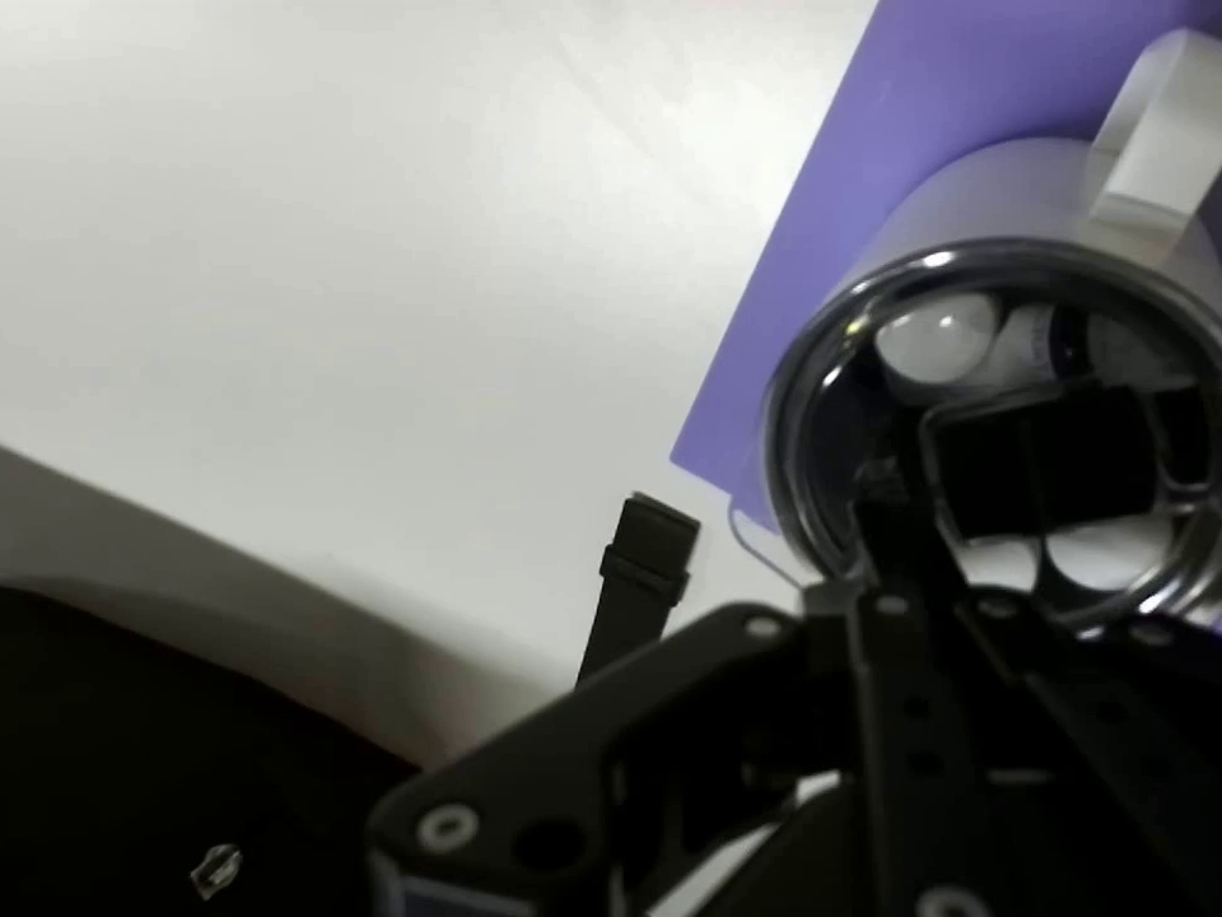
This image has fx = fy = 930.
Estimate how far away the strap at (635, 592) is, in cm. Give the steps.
Actual size ≈ 2.8 cm
Edge pixels: (603, 585), (676, 603)
Size in pixels = sqrt((676 - 603)^2 + (603 - 585)^2) = 75 px
Distance from the camera = focal length * actual size / size in pixels = 930 * 2.8 / 75 = 34.7 cm
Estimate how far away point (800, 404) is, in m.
0.169
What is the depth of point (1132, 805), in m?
0.083
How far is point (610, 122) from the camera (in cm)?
26.0
